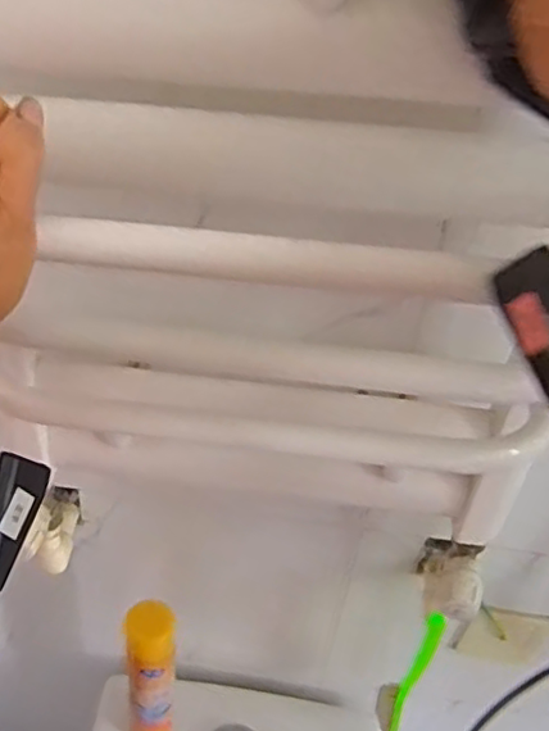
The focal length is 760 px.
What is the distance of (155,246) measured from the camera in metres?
0.389

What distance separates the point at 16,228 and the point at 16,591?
704 millimetres

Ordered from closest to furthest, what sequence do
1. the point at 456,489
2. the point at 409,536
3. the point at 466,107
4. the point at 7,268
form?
1. the point at 7,268
2. the point at 466,107
3. the point at 456,489
4. the point at 409,536

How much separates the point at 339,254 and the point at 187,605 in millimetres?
630

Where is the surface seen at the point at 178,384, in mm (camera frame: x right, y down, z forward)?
(-73, 16, 578)

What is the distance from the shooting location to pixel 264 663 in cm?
90.4

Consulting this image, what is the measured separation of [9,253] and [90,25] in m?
0.184

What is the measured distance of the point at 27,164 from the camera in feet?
1.221

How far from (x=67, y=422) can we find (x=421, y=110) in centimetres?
28.9

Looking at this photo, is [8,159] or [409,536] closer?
[8,159]

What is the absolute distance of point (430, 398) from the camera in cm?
63.6

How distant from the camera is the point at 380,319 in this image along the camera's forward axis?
63.7 cm

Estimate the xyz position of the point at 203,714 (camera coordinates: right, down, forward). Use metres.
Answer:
(-0.085, 0.421, 0.859)

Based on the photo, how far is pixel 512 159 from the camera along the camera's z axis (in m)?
0.475

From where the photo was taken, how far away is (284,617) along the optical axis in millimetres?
867

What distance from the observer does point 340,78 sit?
1.619 ft

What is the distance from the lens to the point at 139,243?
38.7 centimetres

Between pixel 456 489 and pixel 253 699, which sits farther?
pixel 253 699

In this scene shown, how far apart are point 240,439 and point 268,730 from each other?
0.507m

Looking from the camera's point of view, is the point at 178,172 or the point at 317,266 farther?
the point at 178,172

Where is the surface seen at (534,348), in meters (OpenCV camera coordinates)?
(0.108, -0.005, 0.337)

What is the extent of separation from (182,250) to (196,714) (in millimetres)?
664

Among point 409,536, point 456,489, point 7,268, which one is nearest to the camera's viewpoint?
point 7,268
